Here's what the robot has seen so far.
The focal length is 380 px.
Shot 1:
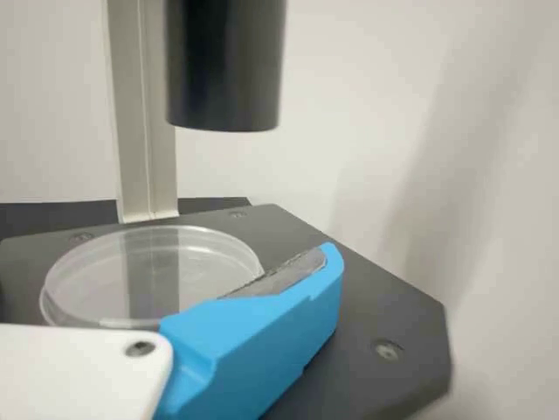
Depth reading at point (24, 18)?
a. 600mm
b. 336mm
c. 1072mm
a

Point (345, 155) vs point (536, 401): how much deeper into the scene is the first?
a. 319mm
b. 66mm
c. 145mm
c

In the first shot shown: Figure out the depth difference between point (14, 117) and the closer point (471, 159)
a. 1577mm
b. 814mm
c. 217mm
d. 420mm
d

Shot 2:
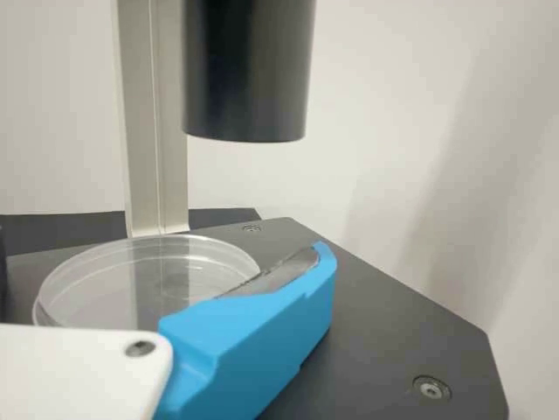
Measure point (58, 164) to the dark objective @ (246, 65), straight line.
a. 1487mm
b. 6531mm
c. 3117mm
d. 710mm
d

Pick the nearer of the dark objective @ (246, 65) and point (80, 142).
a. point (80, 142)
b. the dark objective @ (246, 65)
b

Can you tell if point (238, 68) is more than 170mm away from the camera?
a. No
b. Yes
a

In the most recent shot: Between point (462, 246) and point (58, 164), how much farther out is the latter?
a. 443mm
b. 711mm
a

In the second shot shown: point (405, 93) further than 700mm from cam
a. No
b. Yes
a

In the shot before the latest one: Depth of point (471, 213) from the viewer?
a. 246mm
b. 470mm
a

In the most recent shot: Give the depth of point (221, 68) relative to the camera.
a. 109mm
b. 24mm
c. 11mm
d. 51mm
a

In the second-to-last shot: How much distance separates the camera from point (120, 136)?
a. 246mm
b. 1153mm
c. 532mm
a

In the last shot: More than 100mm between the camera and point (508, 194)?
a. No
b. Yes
b

